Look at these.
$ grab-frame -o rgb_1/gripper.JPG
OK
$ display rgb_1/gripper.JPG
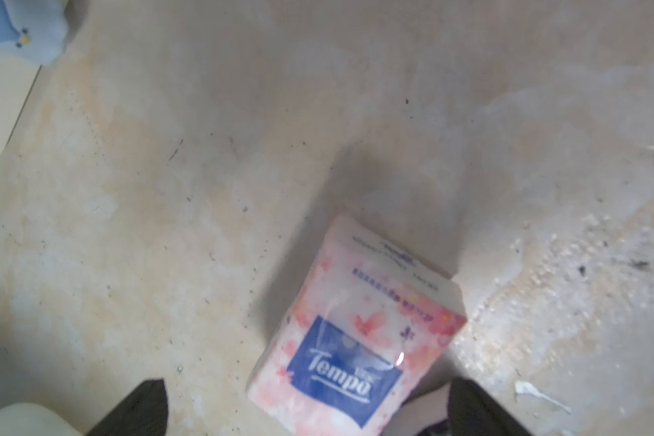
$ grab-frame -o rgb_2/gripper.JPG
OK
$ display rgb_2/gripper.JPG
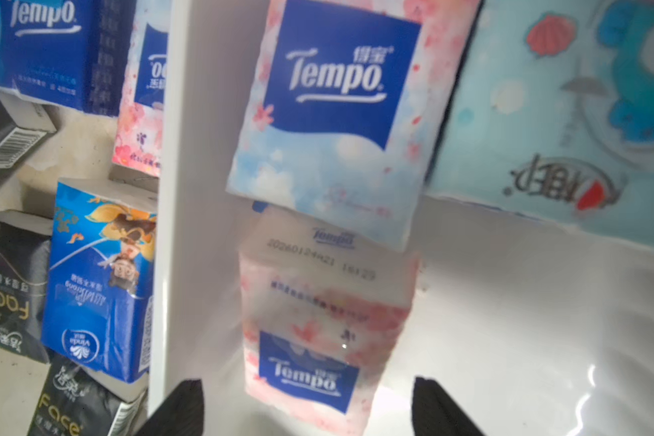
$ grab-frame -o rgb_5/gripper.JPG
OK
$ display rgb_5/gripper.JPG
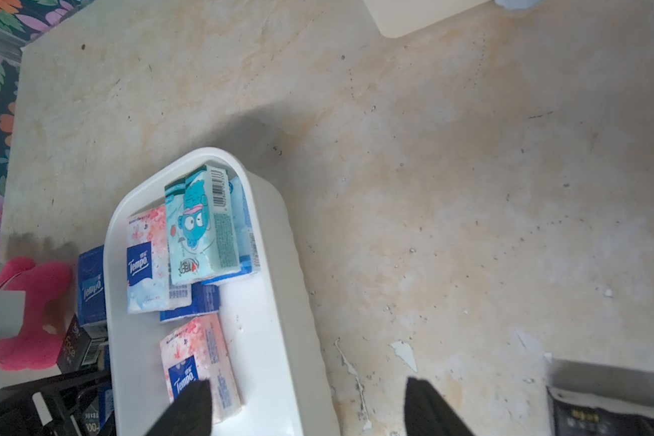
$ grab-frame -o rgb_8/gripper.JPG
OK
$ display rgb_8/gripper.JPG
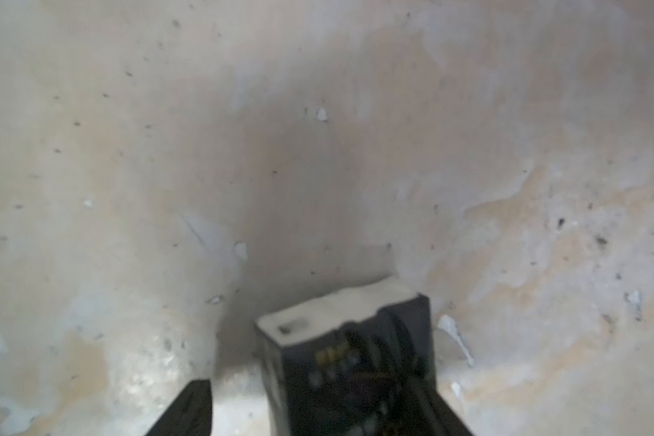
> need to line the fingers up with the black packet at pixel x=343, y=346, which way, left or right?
Looks like right.
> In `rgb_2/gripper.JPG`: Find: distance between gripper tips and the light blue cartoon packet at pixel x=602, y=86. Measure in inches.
4.0 inches away.
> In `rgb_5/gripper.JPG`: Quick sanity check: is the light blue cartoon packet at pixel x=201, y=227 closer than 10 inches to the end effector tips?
yep
